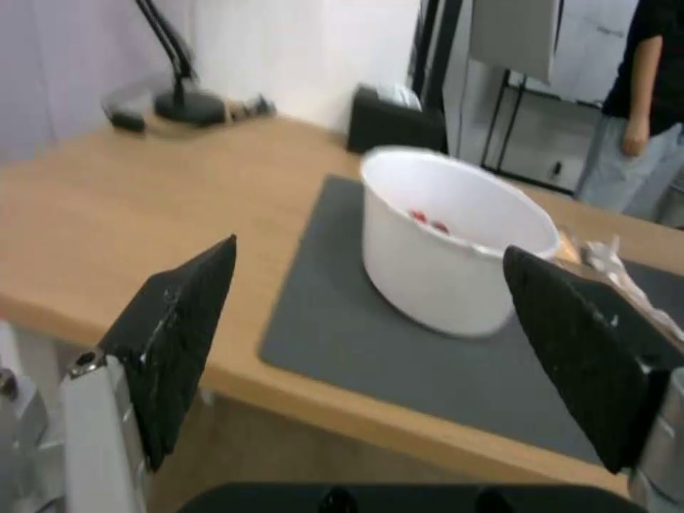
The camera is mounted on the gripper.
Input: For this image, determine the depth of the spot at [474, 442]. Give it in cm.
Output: I'd say 30.3 cm.
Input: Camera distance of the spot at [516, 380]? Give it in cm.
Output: The spot at [516, 380] sits about 35.3 cm away.
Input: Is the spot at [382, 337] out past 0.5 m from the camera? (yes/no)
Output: no
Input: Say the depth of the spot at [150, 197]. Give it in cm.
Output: 48.8 cm from the camera.
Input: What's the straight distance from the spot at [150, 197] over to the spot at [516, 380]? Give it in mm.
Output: Close to 495 mm.
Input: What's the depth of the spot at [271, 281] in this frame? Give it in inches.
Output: Somewhere near 16.1 in.
